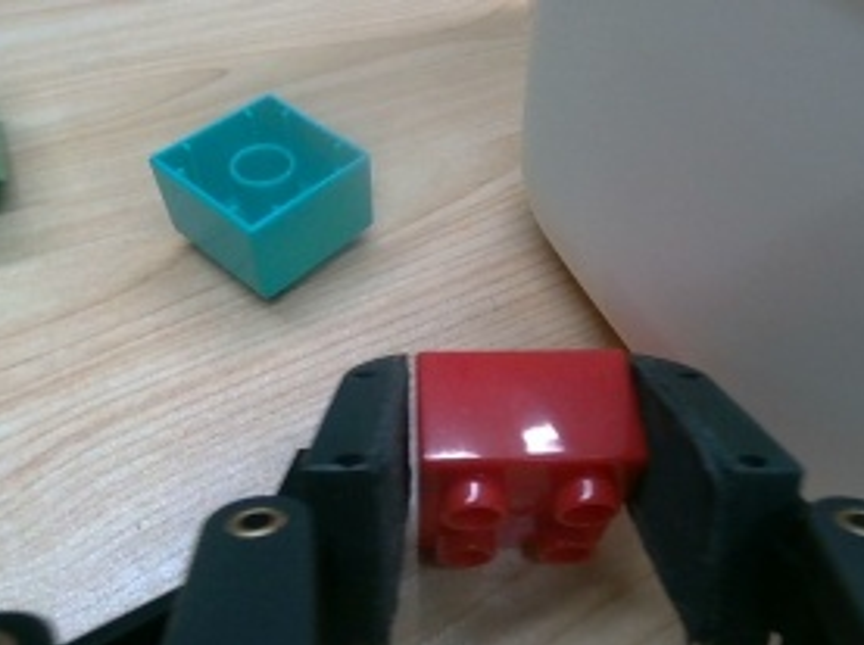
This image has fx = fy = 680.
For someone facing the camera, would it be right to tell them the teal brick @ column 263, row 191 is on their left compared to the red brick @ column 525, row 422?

No.

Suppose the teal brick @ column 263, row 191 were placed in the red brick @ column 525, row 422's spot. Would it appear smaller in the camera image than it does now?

No.

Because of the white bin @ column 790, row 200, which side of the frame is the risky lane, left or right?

Right.

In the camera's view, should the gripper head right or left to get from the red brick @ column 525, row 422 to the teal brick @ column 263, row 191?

Left.

